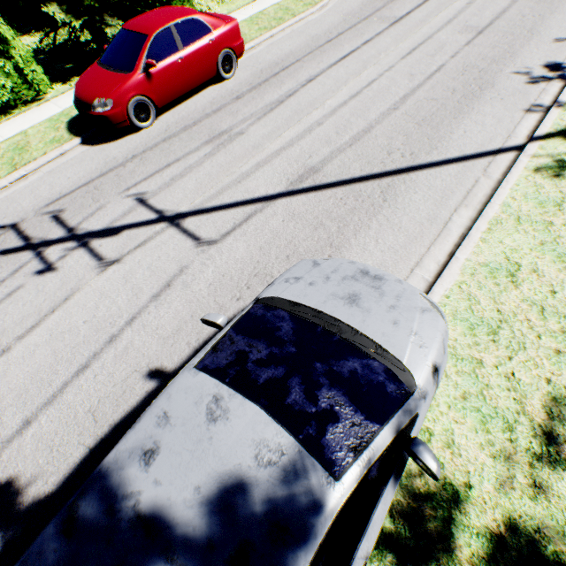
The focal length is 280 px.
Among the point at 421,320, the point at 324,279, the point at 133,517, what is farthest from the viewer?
the point at 324,279

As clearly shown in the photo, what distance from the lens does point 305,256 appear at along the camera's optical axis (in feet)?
14.8

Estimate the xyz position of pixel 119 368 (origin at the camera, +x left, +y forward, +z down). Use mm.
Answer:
(2211, 3834, 1156)

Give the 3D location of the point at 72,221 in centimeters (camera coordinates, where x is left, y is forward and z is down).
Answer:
(420, 564, -123)

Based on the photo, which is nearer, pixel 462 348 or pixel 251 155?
pixel 462 348

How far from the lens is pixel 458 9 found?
943 cm

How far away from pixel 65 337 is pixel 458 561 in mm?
5298

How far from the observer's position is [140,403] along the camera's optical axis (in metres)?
3.55

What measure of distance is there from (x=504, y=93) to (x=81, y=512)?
9.69 m

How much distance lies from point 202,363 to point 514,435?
3.17 m

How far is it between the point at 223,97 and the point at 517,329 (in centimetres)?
851

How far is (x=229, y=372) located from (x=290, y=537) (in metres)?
1.02

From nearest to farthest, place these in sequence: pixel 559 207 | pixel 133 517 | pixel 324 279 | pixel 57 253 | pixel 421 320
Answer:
pixel 133 517 → pixel 421 320 → pixel 324 279 → pixel 559 207 → pixel 57 253

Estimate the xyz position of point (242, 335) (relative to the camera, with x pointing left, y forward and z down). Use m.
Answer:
(0.35, 2.46, 0.46)

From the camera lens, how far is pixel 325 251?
4.54 meters

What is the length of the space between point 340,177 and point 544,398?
4.43 m

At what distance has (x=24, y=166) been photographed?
22.3ft

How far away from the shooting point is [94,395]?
3668 mm

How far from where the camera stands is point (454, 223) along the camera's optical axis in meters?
4.58

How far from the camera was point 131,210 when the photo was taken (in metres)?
5.61

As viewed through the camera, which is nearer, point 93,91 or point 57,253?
point 57,253

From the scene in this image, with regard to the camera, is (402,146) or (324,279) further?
(402,146)

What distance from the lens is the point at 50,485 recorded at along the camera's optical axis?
3.17 metres
